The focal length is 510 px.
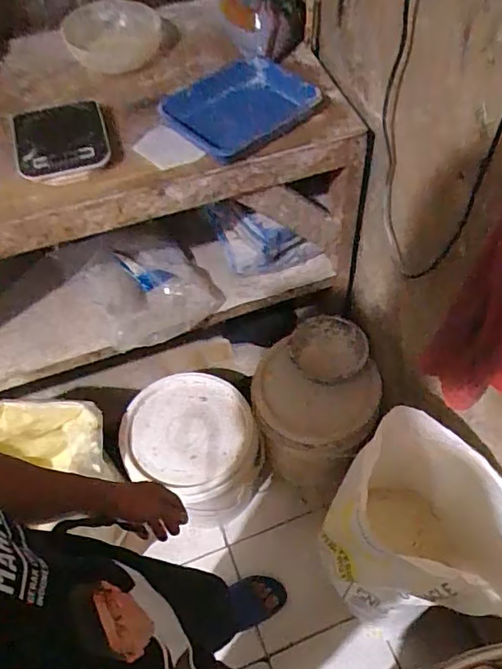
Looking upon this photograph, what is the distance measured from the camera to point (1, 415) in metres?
1.087

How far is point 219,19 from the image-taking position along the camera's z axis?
3.292 feet

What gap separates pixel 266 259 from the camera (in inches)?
43.27

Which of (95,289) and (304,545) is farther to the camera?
(304,545)

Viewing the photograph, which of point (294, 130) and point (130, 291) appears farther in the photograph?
point (130, 291)

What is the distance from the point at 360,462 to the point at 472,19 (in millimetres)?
603

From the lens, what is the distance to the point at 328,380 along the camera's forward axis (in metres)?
1.180

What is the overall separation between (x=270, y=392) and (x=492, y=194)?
690 millimetres

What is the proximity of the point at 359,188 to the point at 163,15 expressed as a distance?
48.3 cm

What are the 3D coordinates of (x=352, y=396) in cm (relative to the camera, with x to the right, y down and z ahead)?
(23.5, 14.9, 113.5)

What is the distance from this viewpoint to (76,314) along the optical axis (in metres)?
1.064

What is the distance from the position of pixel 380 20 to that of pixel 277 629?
4.132 ft

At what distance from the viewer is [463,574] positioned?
66.3 cm

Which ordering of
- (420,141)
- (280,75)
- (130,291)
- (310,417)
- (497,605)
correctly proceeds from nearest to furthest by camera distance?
(497,605) < (420,141) < (280,75) < (130,291) < (310,417)

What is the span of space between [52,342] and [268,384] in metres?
0.477

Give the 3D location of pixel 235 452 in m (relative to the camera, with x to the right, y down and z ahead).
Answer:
(-0.029, 0.269, 1.113)

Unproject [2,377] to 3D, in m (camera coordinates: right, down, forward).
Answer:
(-0.469, 0.093, 1.024)

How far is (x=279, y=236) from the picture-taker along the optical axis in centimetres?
104.3

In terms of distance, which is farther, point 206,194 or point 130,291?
point 130,291

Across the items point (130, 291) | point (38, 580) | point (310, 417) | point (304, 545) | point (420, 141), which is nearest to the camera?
point (38, 580)

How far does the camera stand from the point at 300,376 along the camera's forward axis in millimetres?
1206

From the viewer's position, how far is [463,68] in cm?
66.1

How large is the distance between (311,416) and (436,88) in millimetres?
678
